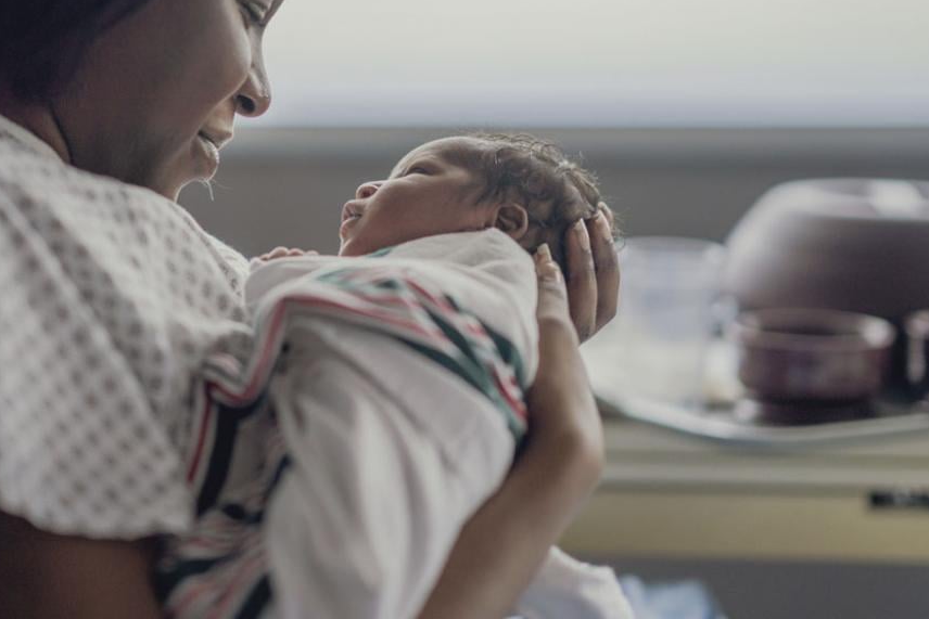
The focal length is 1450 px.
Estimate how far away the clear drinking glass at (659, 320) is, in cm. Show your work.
Endpoints: (659, 237), (659, 400)
True size ≈ 19.9 cm
Size in pixels = 400 - 237 = 163 px
Distance = focal length × true size / size in pixels = 1450 × 19.9 / 163 = 177.0 cm
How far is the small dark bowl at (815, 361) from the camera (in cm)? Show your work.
Endpoints: (736, 353), (891, 358)
True size ≈ 17.6 cm
Size in pixels = √((891 - 736)² + (358 - 353)²) = 155 px
Distance = focal length × true size / size in pixels = 1450 × 17.6 / 155 = 164.6 cm
